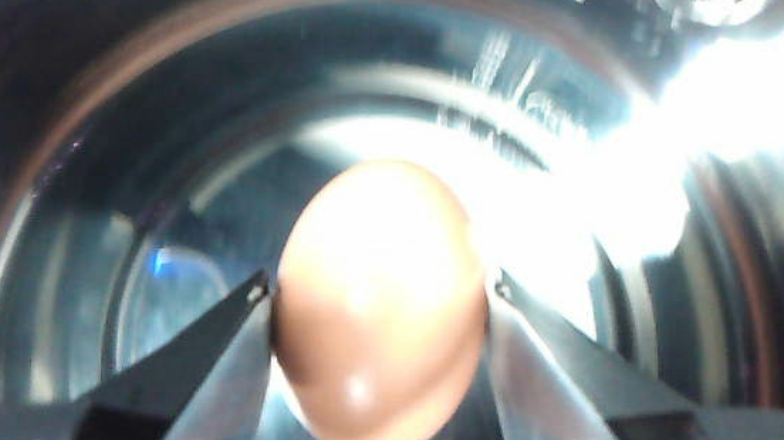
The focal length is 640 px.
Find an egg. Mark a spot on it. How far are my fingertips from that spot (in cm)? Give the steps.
Where the fingertips would meet: at (379, 286), depth ≈ 13.4 cm
Egg: at (379, 303), depth ≈ 10.6 cm
Ahead = object depth − fingertip depth = 10.6 − 13.4 = -2.8 cm
Right of the fingertips ≈ 0.0 cm
Down from the fingertips ≈ -0.3 cm
Total distance = √(ahead² + right² + down²) = √((-2.8)² + 0.0² + (-0.3)²) = 2.8 cm
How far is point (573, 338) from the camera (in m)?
0.10
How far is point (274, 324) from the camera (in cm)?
11.9
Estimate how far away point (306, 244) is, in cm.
11.6
